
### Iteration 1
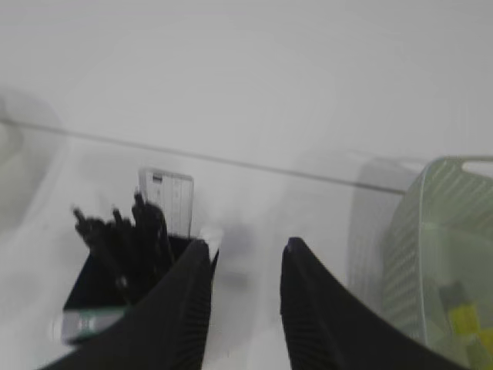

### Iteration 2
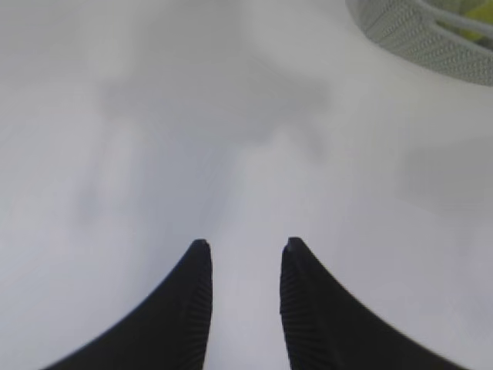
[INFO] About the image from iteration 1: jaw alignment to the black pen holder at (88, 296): 3.4 in left, 3.2 in down
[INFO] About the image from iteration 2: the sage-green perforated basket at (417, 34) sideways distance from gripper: 4.1 in right
